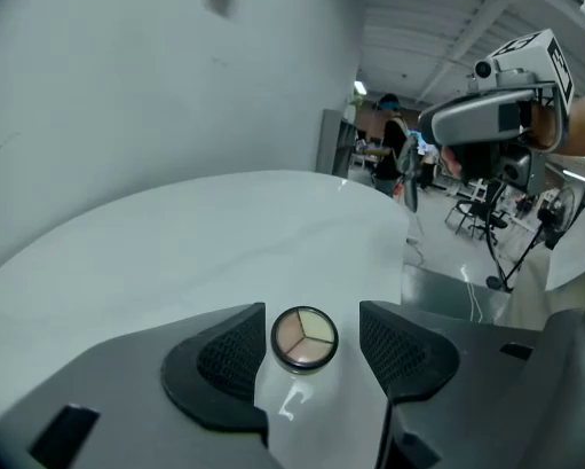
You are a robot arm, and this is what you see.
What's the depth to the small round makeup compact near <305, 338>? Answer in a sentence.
That's 4.5 inches.
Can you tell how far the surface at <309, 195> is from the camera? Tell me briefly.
Roughly 14.9 inches from the viewpoint.
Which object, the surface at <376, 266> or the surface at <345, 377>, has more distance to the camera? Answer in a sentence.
The surface at <376, 266> is the more distant one.
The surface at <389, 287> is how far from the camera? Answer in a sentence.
The surface at <389, 287> sits about 6.9 inches away.
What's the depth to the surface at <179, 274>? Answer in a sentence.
That's 6.8 inches.
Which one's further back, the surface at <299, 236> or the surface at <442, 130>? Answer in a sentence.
It's the surface at <299, 236>.
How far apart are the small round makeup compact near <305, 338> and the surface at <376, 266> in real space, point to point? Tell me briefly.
Roughly 5.3 inches in a straight line.
